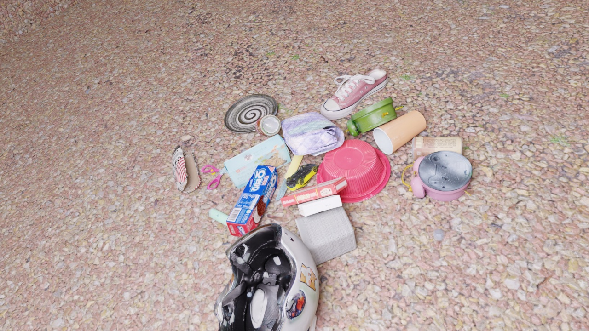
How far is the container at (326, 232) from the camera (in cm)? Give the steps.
Edge pixels: (304, 243), (351, 223)
Actual size ≈ 11.5 cm
Apparent size = √((351 - 304)² + (243 - 223)²) = 51 px
Focal length ≈ 420 px
Depth = focal length · actual size / apparent size = 420 · 11.5 / 51 = 94.7 cm
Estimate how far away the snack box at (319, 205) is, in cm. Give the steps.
Edge pixels: (299, 211), (341, 200)
Actual size ≈ 10.1 cm
Apparent size = √((341 - 299)² + (211 - 200)²) = 43 px
Depth = focal length · actual size / apparent size = 420 · 10.1 / 43 = 98.7 cm
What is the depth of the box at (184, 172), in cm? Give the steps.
Edge pixels: (178, 145), (189, 192)
Actual size ≈ 14.3 cm
Apparent size = √((189 - 178)² + (192 - 145)²) = 48 px
Depth = focal length · actual size / apparent size = 420 · 14.3 / 48 = 125.1 cm
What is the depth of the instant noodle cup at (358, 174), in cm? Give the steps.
Edge pixels: (327, 152), (380, 191)
Actual size ≈ 16.7 cm
Apparent size = √((380 - 327)² + (191 - 152)²) = 66 px
Depth = focal length · actual size / apparent size = 420 · 16.7 / 66 = 106.3 cm
